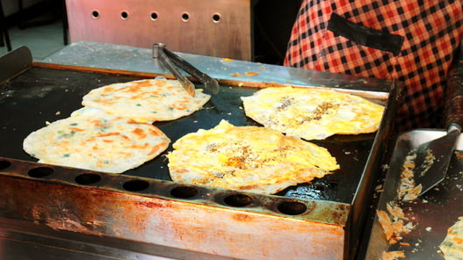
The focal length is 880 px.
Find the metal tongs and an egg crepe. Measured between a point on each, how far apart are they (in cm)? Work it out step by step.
Metal tongs: pixel (184, 66), depth: about 140.7 cm
Egg crepe: pixel (247, 159), depth: about 118.1 cm
Offset across the image: about 16.1 cm
Depth offset = 140.7 - 118.1 = 22.6 cm
Straight-line distance = sqrt(offset across the image^2 + depth offset^2) = sqrt(16.1^2 + 22.6^2) = 27.7 cm
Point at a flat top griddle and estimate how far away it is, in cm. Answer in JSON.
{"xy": [68, 91], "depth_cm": 136.7}
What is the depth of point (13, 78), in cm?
140.2
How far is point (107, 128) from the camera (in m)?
1.267
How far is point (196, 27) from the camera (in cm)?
183.7
